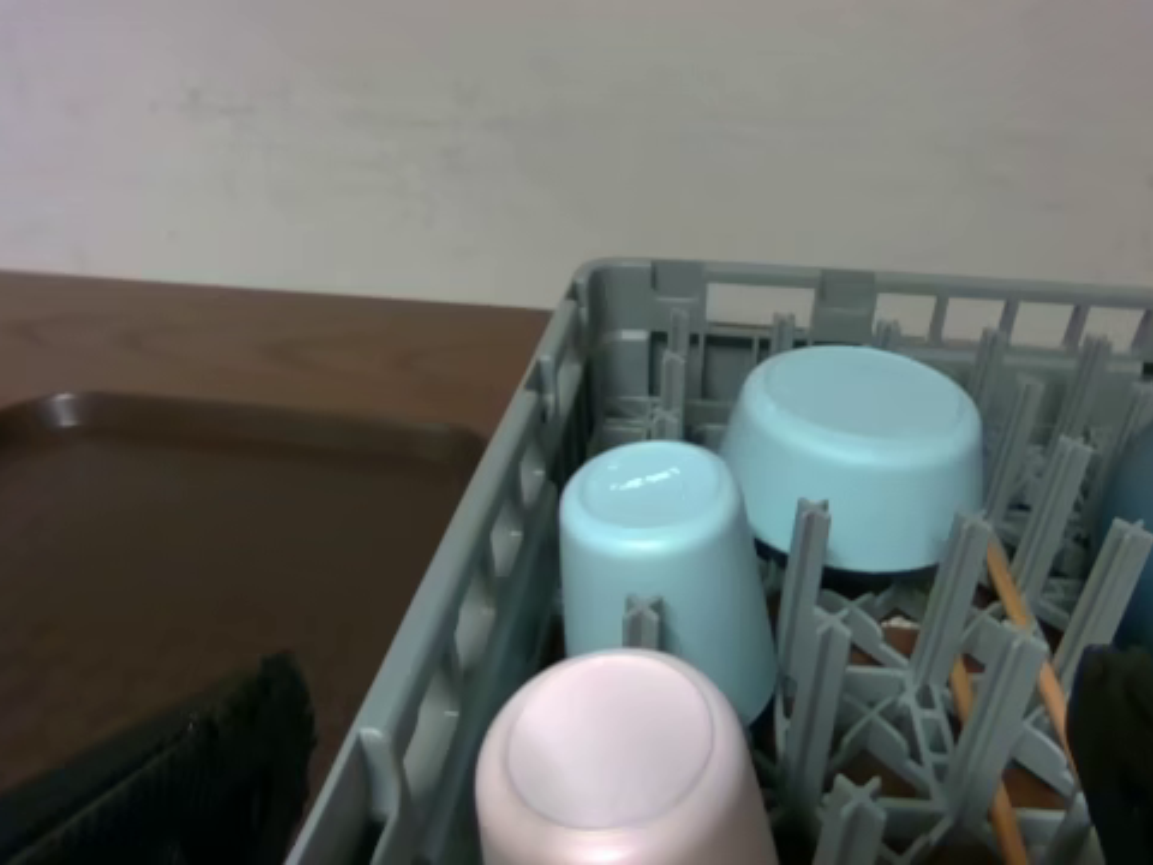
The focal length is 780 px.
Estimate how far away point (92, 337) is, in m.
0.552
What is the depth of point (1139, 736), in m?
0.081
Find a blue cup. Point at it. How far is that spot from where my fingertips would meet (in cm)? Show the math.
Where the fingertips would meet: pixel (671, 715), depth ≈ 9.5 cm
Blue cup: pixel (656, 525), depth ≈ 22.5 cm
Ahead = object depth - fingertip depth = 22.5 - 9.5 = 13.0 cm
Right of the fingertips ≈ -0.4 cm
Down from the fingertips ≈ -0.7 cm
Total distance = √(ahead² + right² + down²) = √(13.0² + (-0.4)² + (-0.7)²) = 13.0 cm
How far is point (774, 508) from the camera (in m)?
0.301
